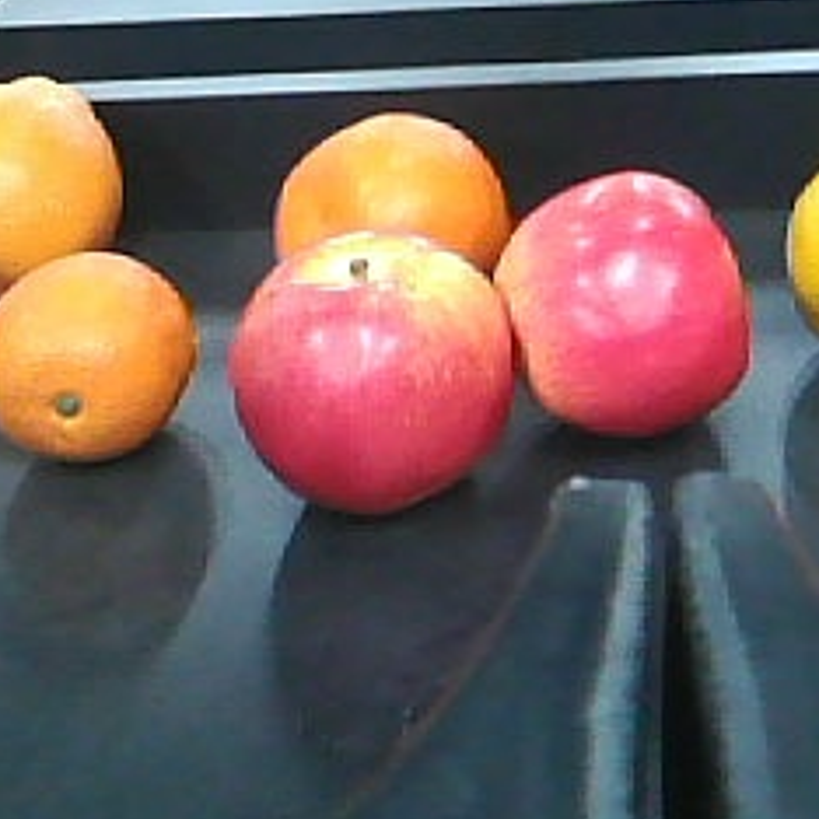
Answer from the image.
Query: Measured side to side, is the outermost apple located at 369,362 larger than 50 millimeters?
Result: Yep
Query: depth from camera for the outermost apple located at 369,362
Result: It's about 56.8 centimeters away.
